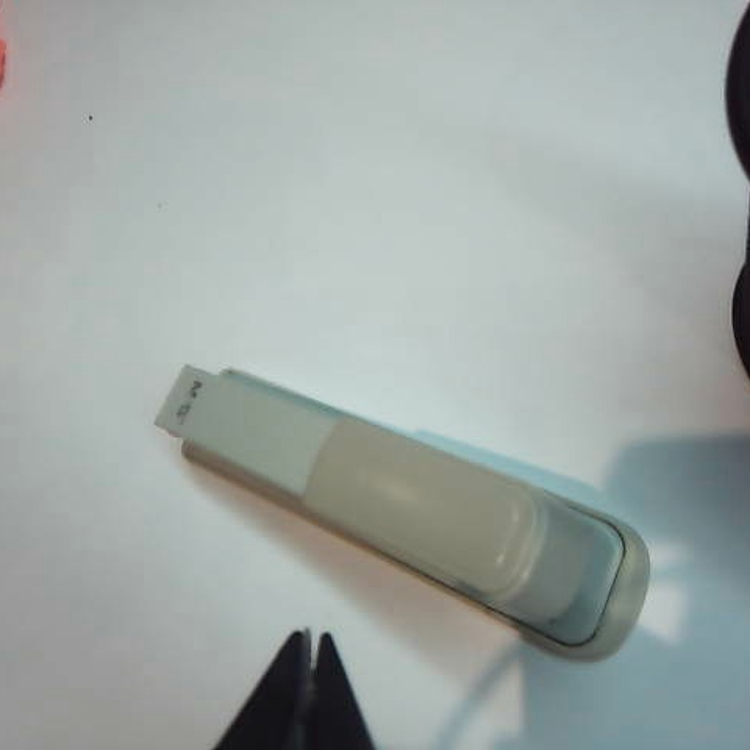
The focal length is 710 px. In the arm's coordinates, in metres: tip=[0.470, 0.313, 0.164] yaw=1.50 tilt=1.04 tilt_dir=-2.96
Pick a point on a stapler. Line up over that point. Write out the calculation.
Stapler: at (402, 508)
Going straight down, the gripper lands at: (515, 682)
Error right in the picture ≈ -0.011 m
Error up in the picture ≈ 0.034 m
Picture right, in the arm's axes = (cos(yaw), sin(yaw)) = (cos(1.50), sin(1.50)) = (0.071, 0.997)
Picture up, in the arm's axes = (-sin(yaw), cos(yaw)) = (-0.997, 0.071)
Move = error right × picture right + error up × picture up = -0.011 × (0.071, 0.997) + 0.034 × (-0.997, 0.071) = (-0.035, -0.009) m
New position = tip + move = (0.470, 0.313) + (-0.035, -0.009) = (0.435, 0.304) m
Length of the move = √((-0.035)² + (-0.009)²) = 0.036 m
Lined up before the move (within 0.02 m)? 0.036 ≥ 0.02, so no
